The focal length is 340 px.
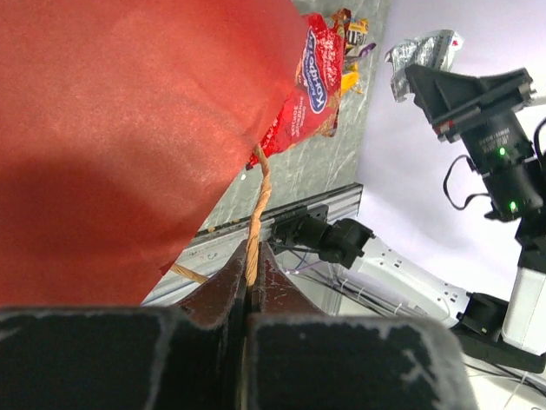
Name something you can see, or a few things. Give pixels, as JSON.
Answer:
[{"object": "bag", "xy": [115, 126]}]

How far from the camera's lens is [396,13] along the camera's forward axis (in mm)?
791

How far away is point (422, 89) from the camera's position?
39.9cm

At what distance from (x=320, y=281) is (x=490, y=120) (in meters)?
0.747

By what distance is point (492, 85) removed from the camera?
360 millimetres

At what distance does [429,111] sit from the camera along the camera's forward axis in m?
0.393

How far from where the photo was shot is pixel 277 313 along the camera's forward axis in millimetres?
74

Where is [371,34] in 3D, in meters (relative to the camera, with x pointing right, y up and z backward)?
(0.210, 0.366, -0.726)

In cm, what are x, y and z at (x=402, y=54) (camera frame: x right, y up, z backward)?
(15.7, 18.3, -41.2)

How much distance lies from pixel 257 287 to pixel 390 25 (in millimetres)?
889

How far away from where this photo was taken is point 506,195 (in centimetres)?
36.6

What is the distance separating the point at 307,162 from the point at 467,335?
404 millimetres

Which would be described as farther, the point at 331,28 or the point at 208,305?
the point at 331,28

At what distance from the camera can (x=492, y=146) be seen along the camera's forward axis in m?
0.365

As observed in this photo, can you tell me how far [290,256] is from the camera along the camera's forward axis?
30.34 inches

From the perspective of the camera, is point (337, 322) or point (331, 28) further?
point (331, 28)

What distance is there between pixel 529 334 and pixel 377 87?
0.620m

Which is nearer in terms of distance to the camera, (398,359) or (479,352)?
(398,359)
